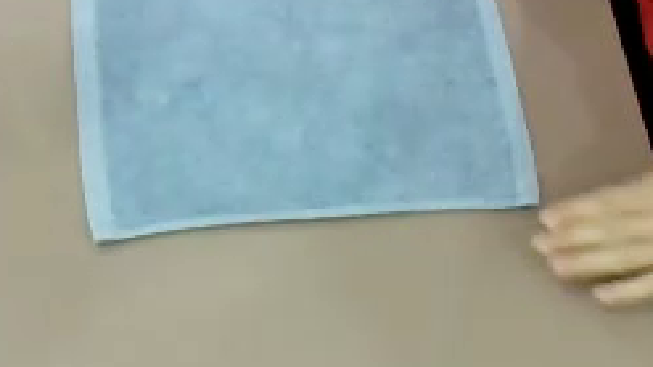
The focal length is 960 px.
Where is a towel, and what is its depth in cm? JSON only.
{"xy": [294, 46], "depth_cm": 75.4}
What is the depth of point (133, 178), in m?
0.703
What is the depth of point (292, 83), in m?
0.742
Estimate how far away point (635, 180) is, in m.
0.696
